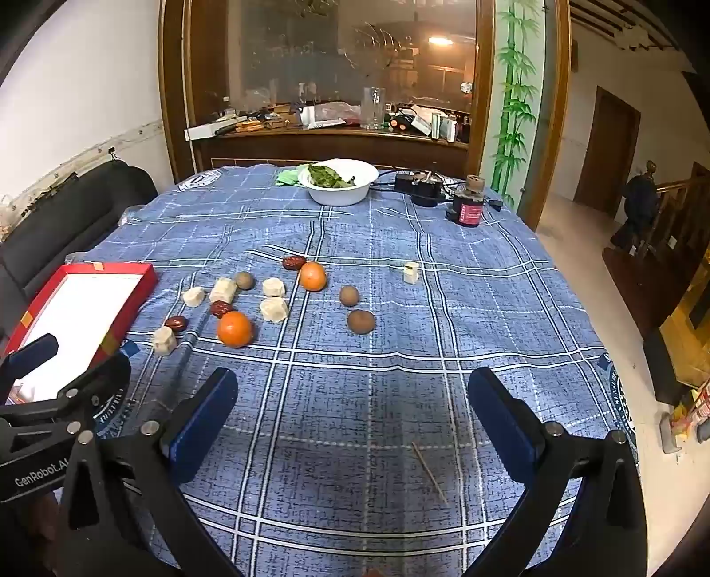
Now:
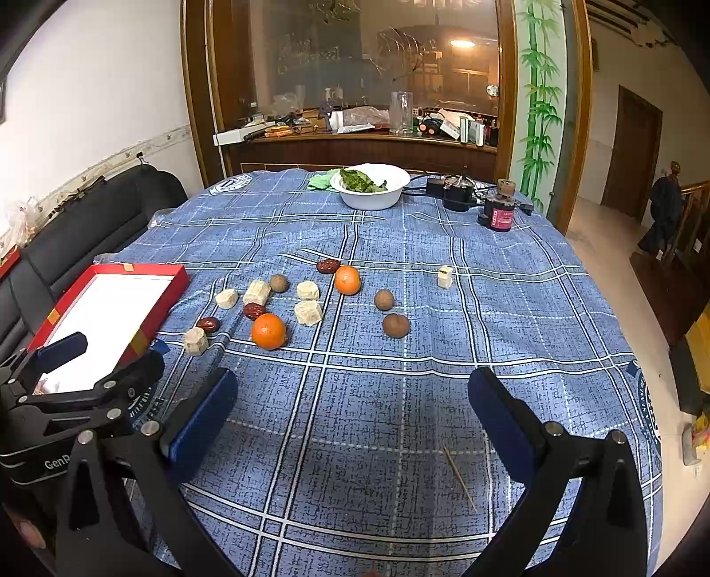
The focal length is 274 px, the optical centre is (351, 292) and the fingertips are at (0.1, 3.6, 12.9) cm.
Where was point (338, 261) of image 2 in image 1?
[304, 257]
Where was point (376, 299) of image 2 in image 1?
[341, 295]
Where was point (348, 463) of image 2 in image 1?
[316, 460]
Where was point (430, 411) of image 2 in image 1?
[396, 406]
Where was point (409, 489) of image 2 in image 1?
[379, 485]
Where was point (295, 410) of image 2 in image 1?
[263, 408]
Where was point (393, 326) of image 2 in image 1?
[358, 321]
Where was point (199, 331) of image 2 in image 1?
[167, 330]
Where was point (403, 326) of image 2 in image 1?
[368, 322]
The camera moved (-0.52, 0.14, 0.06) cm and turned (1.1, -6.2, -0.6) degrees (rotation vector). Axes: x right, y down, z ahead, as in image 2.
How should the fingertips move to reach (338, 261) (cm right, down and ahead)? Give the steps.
In image 1: (304, 257)
Lens distortion: small
Without the rotation = (304, 257) rotated by (-1.1, 6.2, 0.6) degrees = (334, 262)
Parallax in x = 334 - 338 = -4 px, too small to triangulate
Depth by eye ~ 32.2 cm
Right of the camera = (x - centre x) * depth / focal length = (338 - 351) * 32.2 / 274 = -1.5 cm
Down from the camera = (y - centre y) * depth / focal length = (261 - 292) * 32.2 / 274 = -3.6 cm
From the fingertips = (right, down, depth) - fingertips = (-1.5, -3.6, 32.2) - (0.1, 3.6, 12.9) = (-1.6, -7.2, 19.3) cm
Between the fingers? no
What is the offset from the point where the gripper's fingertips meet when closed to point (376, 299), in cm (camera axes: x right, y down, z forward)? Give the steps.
In image 1: (341, 295)
Lens distortion: small
Without the rotation = (341, 295) rotated by (-1.1, 6.2, 0.6) degrees = (371, 300)
Parallax in x = 371 - 376 = -5 px, too small to triangulate
Depth by eye ~ 26.8 cm
Right of the camera = (x - centre x) * depth / focal length = (376 - 351) * 26.8 / 274 = 2.4 cm
Down from the camera = (y - centre y) * depth / focal length = (299 - 292) * 26.8 / 274 = 0.7 cm
From the fingertips = (right, down, depth) - fingertips = (2.4, 0.7, 26.8) - (0.1, 3.6, 12.9) = (2.3, -2.9, 13.9) cm
Between the fingers? no
